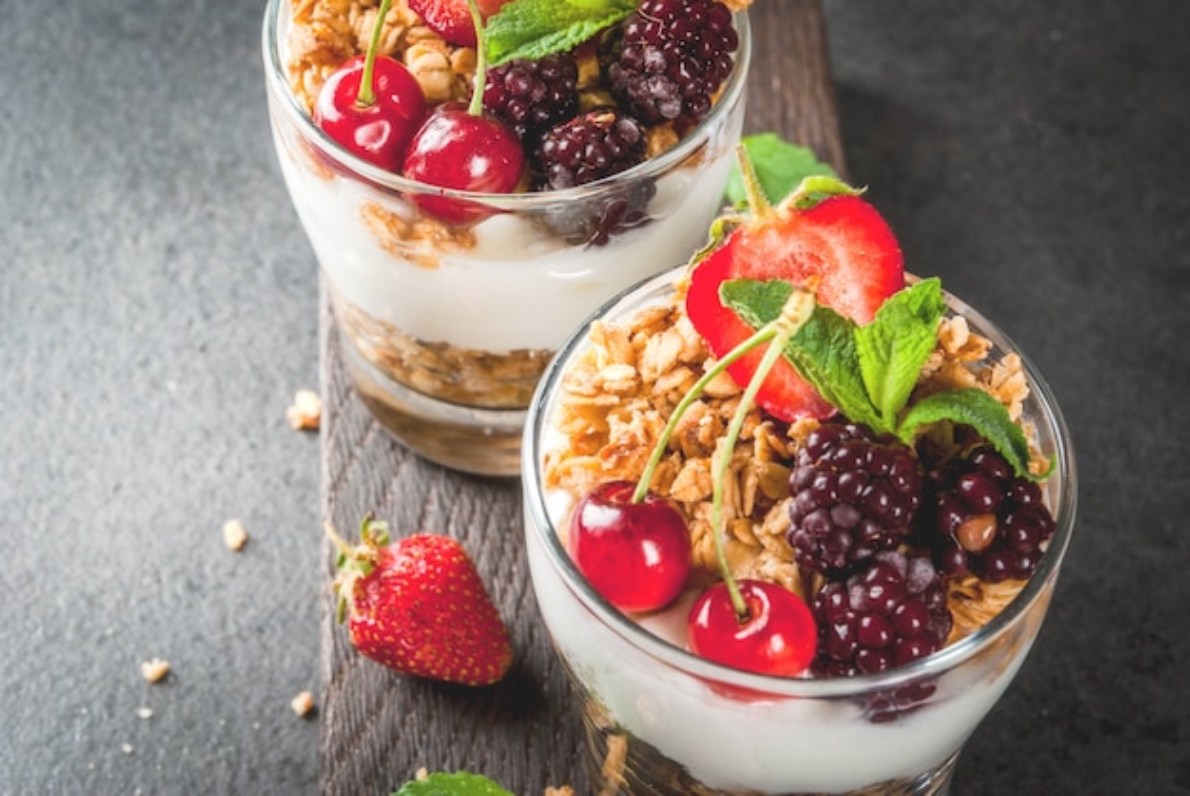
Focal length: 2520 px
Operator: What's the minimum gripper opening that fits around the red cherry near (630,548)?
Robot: 1.9 centimetres
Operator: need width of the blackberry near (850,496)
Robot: 2.0 centimetres
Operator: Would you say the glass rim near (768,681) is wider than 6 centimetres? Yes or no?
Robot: yes
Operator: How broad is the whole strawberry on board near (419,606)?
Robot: 2.4 centimetres
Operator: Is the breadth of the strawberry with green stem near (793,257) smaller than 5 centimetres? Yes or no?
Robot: yes
